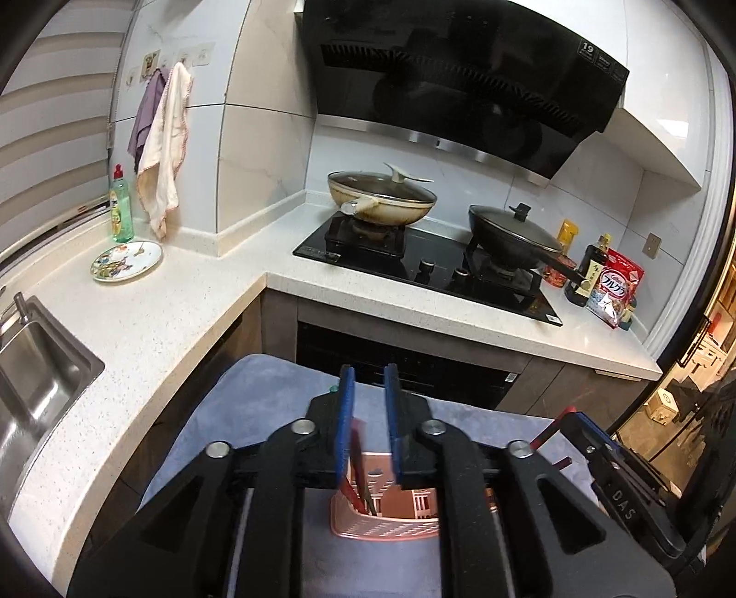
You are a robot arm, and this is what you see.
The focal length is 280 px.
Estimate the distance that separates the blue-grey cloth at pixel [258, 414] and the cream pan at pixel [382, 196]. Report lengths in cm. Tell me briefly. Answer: approx 55.7 cm
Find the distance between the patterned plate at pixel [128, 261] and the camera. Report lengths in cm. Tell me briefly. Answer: The patterned plate at pixel [128, 261] sits about 49.2 cm away.
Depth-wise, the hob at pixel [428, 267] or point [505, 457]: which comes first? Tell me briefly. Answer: It's point [505, 457].
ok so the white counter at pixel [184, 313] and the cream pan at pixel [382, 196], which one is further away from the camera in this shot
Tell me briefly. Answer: The cream pan.
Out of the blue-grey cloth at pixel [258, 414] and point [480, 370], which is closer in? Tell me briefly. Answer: It's the blue-grey cloth at pixel [258, 414].
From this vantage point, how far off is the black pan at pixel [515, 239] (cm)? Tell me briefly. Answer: Around 66.1 cm.
